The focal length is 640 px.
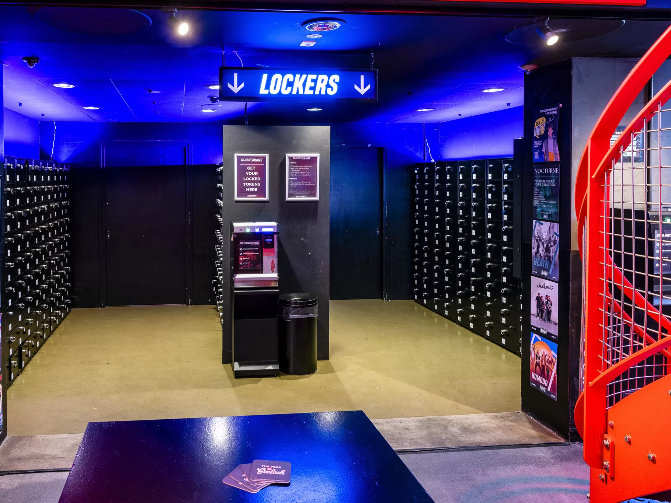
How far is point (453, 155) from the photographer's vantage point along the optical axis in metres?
9.62

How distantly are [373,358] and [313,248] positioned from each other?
51.1 inches

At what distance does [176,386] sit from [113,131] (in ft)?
16.7

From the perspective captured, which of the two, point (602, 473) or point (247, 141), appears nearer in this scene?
point (602, 473)

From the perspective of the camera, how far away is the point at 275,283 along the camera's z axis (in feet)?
19.2

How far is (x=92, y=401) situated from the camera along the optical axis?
5.26 meters

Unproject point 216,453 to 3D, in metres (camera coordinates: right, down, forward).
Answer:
(-0.42, 0.72, 2.28)

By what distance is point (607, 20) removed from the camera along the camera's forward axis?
3.35 m

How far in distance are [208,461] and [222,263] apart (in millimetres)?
4449

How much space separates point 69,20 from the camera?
3389 mm

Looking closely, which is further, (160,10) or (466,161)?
(466,161)

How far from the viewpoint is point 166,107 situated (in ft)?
24.8

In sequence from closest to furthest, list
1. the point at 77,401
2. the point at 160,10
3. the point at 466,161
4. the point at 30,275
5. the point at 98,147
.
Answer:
the point at 160,10 < the point at 77,401 < the point at 30,275 < the point at 466,161 < the point at 98,147

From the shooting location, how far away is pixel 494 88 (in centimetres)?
607

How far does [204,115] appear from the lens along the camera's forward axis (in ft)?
28.0

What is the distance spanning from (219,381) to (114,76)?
2.79 m

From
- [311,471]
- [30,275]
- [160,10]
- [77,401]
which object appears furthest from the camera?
[30,275]

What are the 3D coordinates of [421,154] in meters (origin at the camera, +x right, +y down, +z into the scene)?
(1.35, -1.51, 10.03)

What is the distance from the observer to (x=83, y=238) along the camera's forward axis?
9.29 metres

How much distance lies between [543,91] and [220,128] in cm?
606

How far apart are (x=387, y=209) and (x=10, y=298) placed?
561 cm

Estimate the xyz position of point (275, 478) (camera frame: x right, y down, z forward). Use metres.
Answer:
(-0.19, 0.73, 2.07)

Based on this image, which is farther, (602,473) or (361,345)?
(361,345)
